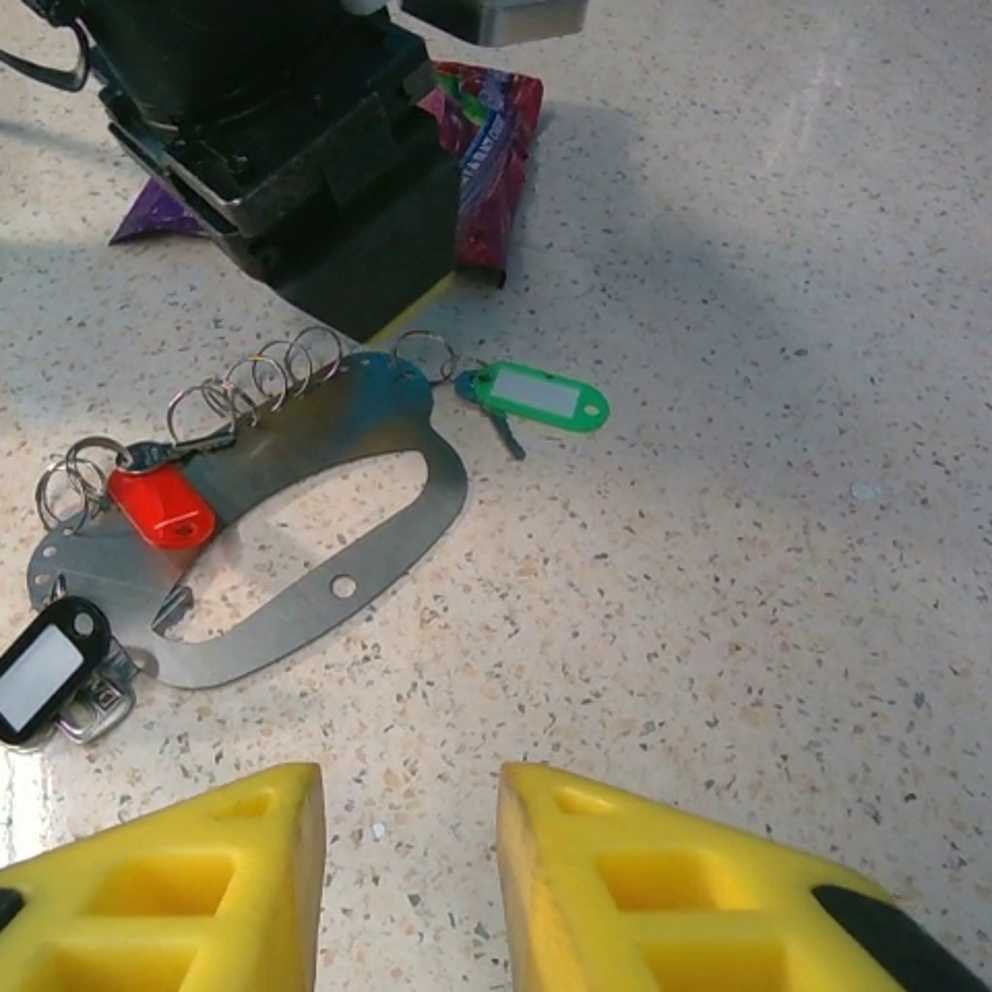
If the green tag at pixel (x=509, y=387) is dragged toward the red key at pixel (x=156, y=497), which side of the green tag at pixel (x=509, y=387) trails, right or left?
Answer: right
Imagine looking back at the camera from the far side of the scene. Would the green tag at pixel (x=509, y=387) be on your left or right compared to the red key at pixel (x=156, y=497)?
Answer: left
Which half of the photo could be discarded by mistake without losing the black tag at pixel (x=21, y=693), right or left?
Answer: right
